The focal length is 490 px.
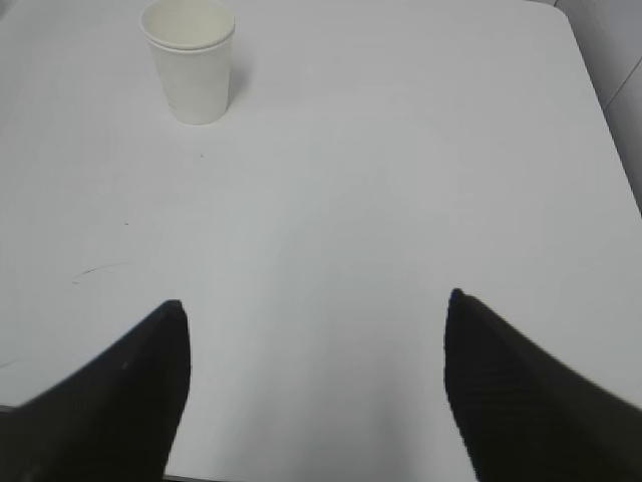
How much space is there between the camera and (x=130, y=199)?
0.389 metres

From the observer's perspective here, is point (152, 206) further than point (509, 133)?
No

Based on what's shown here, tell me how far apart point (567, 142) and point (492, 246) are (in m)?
0.165

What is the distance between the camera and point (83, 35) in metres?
0.504

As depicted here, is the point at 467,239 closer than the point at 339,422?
No

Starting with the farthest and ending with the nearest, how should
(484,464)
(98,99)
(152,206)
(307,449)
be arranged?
(98,99) → (152,206) → (307,449) → (484,464)

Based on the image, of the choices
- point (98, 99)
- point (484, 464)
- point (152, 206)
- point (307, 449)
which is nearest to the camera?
point (484, 464)

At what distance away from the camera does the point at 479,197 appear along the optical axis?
43.0 centimetres

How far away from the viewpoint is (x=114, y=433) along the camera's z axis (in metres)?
0.080

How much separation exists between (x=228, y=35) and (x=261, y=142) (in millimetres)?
92

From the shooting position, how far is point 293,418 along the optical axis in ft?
0.998

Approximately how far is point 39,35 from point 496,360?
55.3 cm

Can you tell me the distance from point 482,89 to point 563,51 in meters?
0.142

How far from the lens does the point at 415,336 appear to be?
0.345 m

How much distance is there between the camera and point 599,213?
0.432 metres

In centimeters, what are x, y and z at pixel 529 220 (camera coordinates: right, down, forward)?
(17.5, -0.2, 42.0)

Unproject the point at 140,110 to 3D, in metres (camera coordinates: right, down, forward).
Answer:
(-0.165, -0.101, 0.449)

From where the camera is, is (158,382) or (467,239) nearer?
(158,382)

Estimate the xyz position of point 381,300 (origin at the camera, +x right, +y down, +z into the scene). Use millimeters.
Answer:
(43, 57, 359)

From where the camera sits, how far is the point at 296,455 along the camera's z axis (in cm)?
29.2

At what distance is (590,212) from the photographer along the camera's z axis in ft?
1.418

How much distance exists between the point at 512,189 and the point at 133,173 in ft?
1.066

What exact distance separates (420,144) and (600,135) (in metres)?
0.189
